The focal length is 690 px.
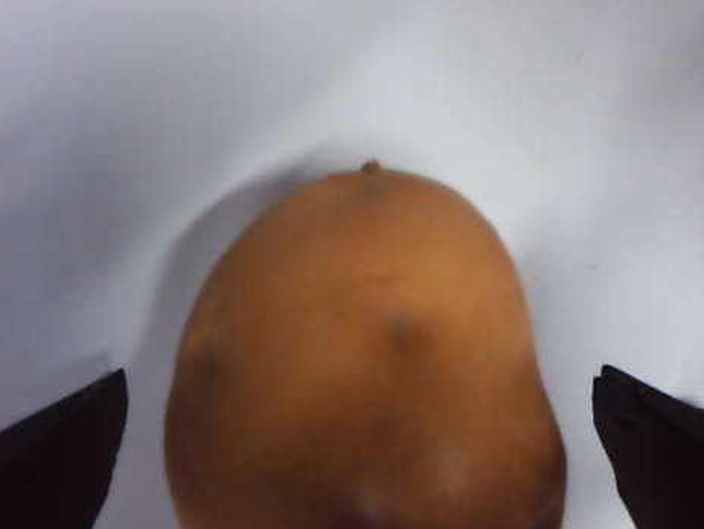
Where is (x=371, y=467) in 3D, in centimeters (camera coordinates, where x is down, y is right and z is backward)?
(2.9, 0.3, -9.8)

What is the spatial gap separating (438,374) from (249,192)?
0.254 ft

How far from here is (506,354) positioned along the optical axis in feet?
0.385

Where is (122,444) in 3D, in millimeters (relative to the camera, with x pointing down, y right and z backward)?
(26, -33, -100)

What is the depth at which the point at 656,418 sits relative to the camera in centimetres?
10.0

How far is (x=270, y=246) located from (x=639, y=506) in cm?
6.6

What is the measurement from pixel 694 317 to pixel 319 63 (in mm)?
108

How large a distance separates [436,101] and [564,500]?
0.096 m

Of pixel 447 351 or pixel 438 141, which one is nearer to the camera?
pixel 447 351

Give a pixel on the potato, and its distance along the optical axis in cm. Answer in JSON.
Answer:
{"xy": [368, 404], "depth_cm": 10.0}

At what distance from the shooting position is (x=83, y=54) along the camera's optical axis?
165 mm

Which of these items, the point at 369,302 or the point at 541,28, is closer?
the point at 369,302

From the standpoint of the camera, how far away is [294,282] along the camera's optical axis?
0.108 meters

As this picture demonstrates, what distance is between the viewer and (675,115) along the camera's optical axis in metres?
0.169

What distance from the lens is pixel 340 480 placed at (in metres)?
0.098

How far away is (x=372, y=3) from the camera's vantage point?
16.8 cm

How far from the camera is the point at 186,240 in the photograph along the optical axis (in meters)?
0.162

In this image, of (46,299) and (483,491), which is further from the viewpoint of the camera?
(46,299)
